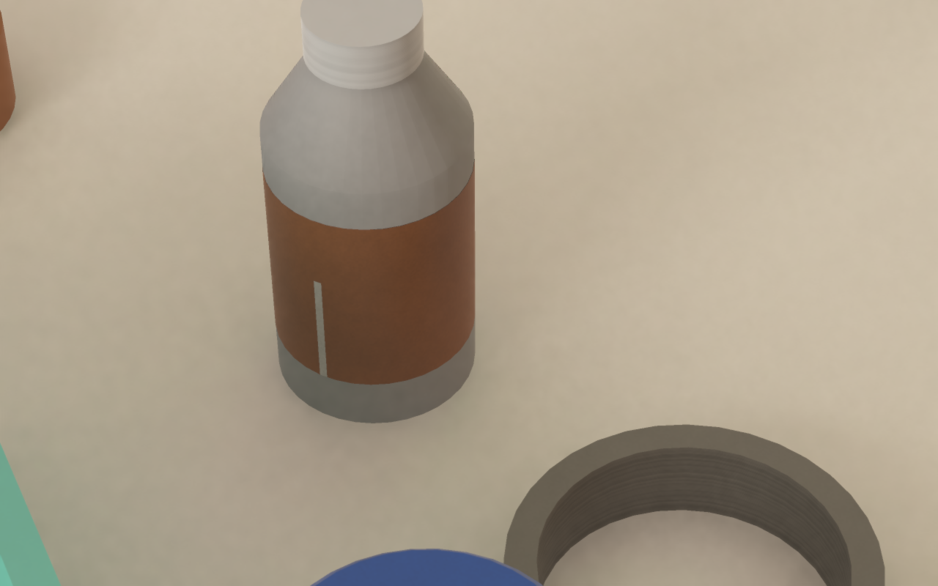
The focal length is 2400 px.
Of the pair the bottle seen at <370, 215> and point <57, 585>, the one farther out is the bottle seen at <370, 215>.
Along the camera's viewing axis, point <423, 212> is 60.0 centimetres out.
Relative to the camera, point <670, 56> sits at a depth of 76.2 centimetres.
